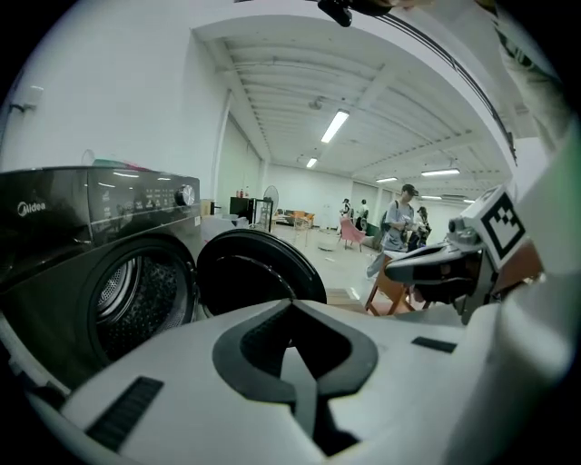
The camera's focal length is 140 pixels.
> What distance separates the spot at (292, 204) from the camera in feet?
20.0 feet
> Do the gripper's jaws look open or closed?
The gripper's jaws look partly open, with a gap between them.
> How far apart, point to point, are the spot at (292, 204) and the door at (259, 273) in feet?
19.3 feet
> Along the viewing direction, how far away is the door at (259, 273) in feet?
1.2 feet
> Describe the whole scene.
A dark front-loading washing machine stands on the left with its round door swung open, and a gripper is in the foreground. Behind them is a bright white room with ceiling lights, some chairs and a few people. On the right there is a piece of equipment with a black-and-white square marker on it.
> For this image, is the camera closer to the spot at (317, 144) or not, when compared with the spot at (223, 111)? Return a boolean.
false
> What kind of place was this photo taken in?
A large, white-walled indoor room
